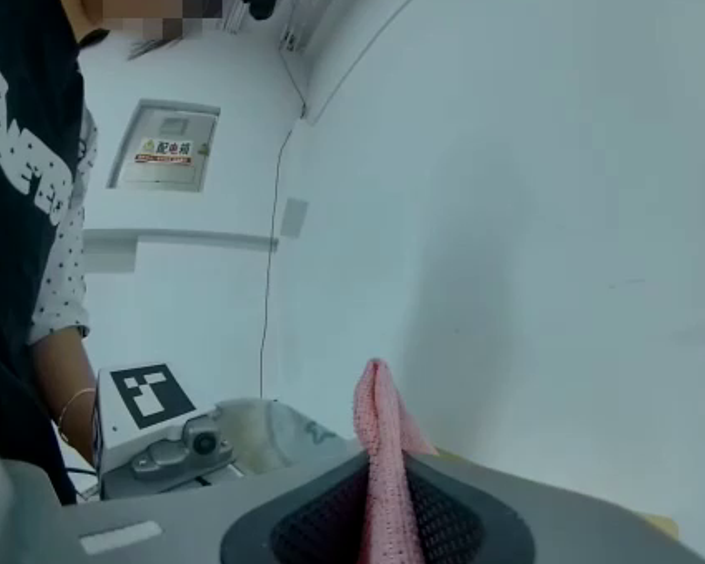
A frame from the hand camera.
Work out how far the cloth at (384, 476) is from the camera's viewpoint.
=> Approx. 7.4 cm.
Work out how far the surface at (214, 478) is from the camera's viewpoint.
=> Approx. 13.9 cm.
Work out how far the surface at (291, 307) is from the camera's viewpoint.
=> Approx. 116.2 cm.
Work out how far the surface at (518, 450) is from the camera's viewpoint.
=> Approx. 28.9 cm.
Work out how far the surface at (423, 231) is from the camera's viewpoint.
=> Approx. 54.1 cm.
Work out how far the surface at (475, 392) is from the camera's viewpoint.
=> Approx. 38.2 cm.
